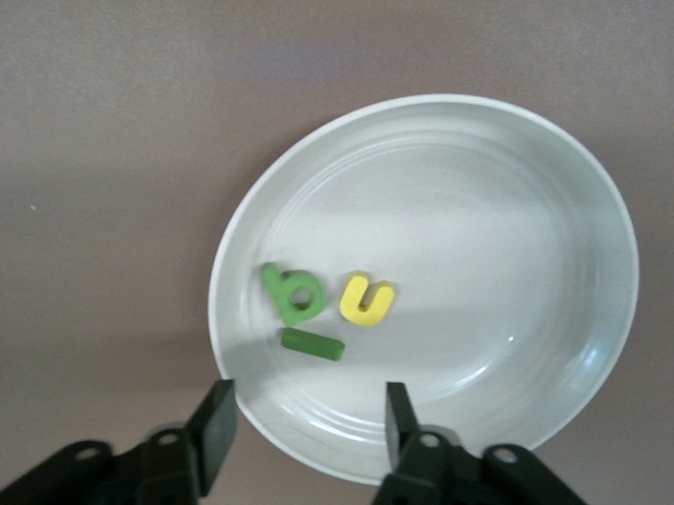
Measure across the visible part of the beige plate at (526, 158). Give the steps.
True size ≈ 19.3 cm
Edge pixels: (210, 331), (634, 235)
Apparent size = √((634 - 210)² + (331 - 235)²) = 435 px
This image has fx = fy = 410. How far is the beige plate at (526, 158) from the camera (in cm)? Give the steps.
Distance from the camera = focal length · true size / apparent size = 410 · 19.3 / 435 = 18.2 cm
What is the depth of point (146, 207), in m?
0.190
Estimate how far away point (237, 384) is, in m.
0.195
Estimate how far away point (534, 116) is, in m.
0.160
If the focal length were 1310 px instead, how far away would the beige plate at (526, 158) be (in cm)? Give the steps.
Distance from the camera = focal length · true size / apparent size = 1310 · 19.3 / 435 = 58.1 cm
